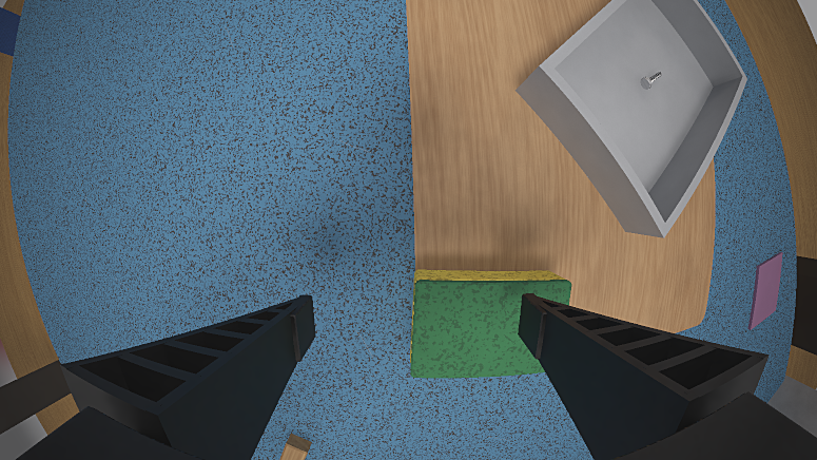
Compared with the jaws, is the block near [295, 448] on the left or the right?
A. right B. left
Answer: B. left
Break down the path from the hand to the tray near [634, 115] into its three gripper-frame parts.
A. left by 16 centimeters, down by 11 centimeters and forward by 6 centimeters B. right by 16 centimeters, down by 11 centimeters and forward by 6 centimeters C. right by 16 centimeters, up by 11 centimeters and forward by 6 centimeters D. left by 16 centimeters, up by 11 centimeters and forward by 6 centimeters
Answer: C. right by 16 centimeters, up by 11 centimeters and forward by 6 centimeters
Please estimate the fingertips' distance from the sponge near [475, 322].
A. 8 centimeters B. 14 centimeters C. 5 centimeters
Answer: C. 5 centimeters
In the end effector's frame, what displacement reaches the bolt?
A. left by 18 centimeters, up by 14 centimeters and forward by 6 centimeters B. left by 18 centimeters, down by 14 centimeters and forward by 6 centimeters C. right by 18 centimeters, up by 14 centimeters and forward by 6 centimeters D. right by 18 centimeters, down by 14 centimeters and forward by 6 centimeters
Answer: C. right by 18 centimeters, up by 14 centimeters and forward by 6 centimeters
Relative to where the hand is now, is point [526, 448] left or right?
A. left B. right
Answer: B. right
